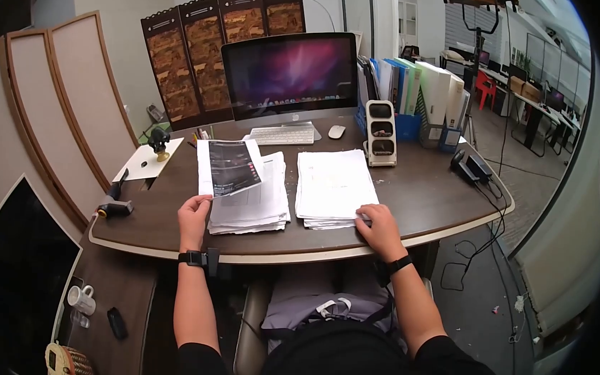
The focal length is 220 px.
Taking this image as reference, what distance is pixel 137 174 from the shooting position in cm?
81.5

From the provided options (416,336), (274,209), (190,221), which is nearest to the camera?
(416,336)

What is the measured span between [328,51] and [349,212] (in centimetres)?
63.6

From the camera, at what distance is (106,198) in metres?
0.638

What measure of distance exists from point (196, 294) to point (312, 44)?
2.939 ft

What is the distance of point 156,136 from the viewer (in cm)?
80.2

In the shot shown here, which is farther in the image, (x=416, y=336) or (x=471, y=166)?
(x=471, y=166)

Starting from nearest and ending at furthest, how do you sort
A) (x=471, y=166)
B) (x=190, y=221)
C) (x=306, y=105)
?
(x=190, y=221) < (x=471, y=166) < (x=306, y=105)

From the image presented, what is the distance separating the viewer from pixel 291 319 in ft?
1.697

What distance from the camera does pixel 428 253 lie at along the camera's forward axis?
2.808 ft

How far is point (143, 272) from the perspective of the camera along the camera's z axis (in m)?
0.578

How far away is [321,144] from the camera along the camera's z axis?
2.841 ft

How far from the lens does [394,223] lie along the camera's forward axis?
51.3 cm

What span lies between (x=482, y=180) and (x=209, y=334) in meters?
0.982

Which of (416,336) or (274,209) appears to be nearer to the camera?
(416,336)

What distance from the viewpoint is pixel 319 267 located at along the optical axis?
774 mm

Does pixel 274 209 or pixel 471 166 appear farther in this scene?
pixel 471 166

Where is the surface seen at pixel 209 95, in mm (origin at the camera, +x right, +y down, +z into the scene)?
(-1132, -1160, 2435)

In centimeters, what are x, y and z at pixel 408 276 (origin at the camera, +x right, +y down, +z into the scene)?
(24.4, 19.8, 41.9)

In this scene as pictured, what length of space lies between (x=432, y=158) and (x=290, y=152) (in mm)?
604

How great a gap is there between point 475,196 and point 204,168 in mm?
900

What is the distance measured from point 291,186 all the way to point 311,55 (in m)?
0.515

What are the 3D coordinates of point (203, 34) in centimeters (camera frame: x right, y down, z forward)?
(-108.8, -177.2, 190.3)
